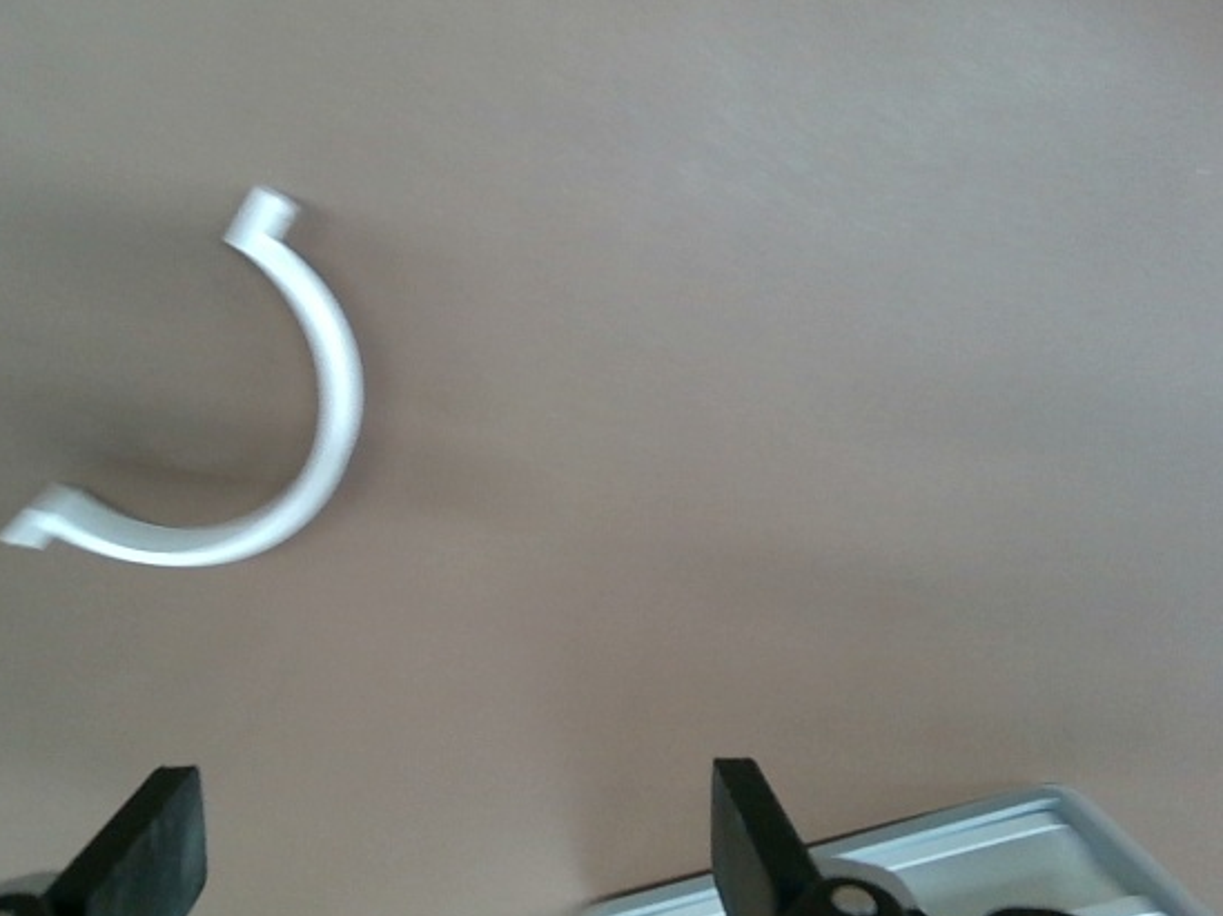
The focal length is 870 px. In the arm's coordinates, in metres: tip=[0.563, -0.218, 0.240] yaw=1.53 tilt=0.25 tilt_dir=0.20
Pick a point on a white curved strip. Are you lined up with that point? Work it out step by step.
White curved strip: at (61, 513)
Where the gripper would land: (459, 414)
Offset right in the picture ≈ -0.179 m
Offset up in the picture ≈ -0.033 m
Picture right, in the arm's axes = (cos(yaw), sin(yaw)) = (cos(1.53), sin(1.53)) = (0.041, 0.999)
Picture up, in the arm's axes = (-sin(yaw), cos(yaw)) = (-0.999, 0.041)
Move = offset right × picture right + offset up × picture up = -0.179 × (0.041, 0.999) + (-0.033) × (-0.999, 0.041) = (0.026, -0.180) m
Target = tip + move = (0.563, -0.218) + (0.026, -0.180) = (0.589, -0.398) m
Distance to move = √(0.026² + (-0.180)²) = 0.182 m
Lined up (within 0.02 m)? 0.182 ≥ 0.02, so no
